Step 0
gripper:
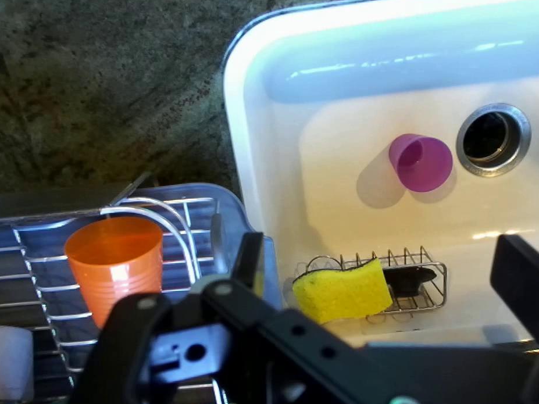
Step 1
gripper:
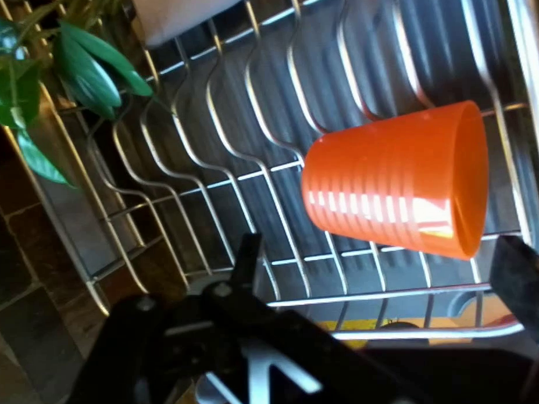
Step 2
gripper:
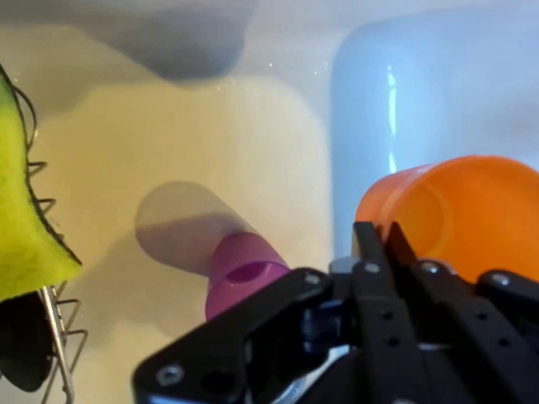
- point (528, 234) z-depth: 18.9 centimeters
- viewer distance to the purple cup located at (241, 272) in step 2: 34.8 centimeters
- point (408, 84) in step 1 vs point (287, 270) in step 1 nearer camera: Point (408, 84) in step 1
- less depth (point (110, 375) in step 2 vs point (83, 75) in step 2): Point (83, 75) in step 2
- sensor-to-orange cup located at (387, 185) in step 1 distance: 19.4 centimeters
